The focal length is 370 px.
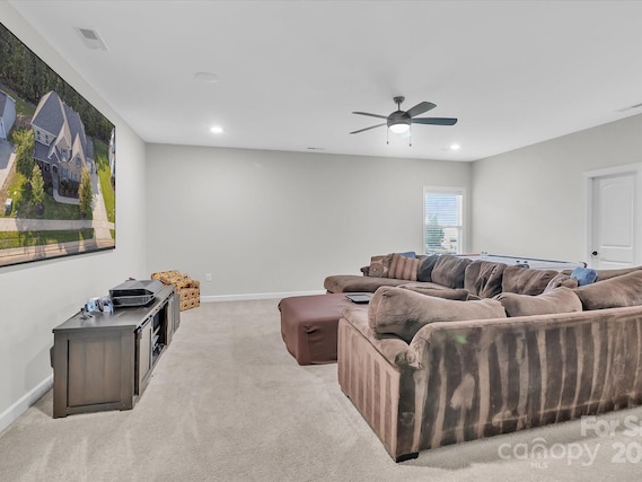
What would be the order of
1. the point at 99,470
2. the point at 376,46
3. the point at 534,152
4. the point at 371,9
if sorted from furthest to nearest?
the point at 534,152 > the point at 376,46 > the point at 371,9 > the point at 99,470

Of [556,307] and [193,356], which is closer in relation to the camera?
[556,307]

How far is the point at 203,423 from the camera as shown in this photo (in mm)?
2272

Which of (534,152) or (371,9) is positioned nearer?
(371,9)

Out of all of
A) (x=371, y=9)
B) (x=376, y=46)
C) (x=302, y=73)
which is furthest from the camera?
(x=302, y=73)

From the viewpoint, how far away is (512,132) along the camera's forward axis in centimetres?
506

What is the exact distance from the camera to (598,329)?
2.03 metres

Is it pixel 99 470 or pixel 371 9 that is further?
pixel 371 9

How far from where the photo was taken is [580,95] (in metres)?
3.62

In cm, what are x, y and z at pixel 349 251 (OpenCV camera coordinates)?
(52, 18, 671)

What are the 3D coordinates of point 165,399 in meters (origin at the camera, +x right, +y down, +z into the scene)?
(-1.08, 1.09, 2.61)

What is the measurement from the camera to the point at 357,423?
2.21 meters

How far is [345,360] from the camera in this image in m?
2.50

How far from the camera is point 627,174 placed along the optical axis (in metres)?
4.40

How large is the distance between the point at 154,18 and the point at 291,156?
13.1 feet

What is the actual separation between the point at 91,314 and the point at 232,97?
7.84 ft

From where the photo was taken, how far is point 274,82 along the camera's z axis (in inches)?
135

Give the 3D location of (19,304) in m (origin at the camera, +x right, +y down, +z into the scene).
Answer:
(-1.89, 0.40, 2.41)

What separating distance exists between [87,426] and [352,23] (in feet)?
9.87

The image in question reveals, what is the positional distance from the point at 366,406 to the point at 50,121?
2.93m

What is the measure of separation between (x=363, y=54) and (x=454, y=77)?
0.96 meters

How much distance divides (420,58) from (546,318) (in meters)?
2.15

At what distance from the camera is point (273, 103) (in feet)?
13.1
